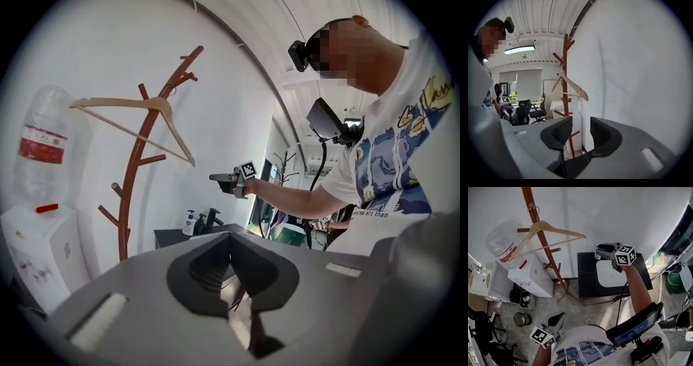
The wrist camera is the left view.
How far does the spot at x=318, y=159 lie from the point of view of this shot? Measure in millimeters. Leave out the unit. 3220
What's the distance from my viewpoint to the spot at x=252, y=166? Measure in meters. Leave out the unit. 0.443
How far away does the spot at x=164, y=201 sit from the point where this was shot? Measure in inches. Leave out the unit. 23.7
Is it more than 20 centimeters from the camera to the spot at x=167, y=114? yes
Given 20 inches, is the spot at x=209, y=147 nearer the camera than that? no
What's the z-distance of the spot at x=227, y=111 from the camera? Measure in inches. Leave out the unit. 32.7
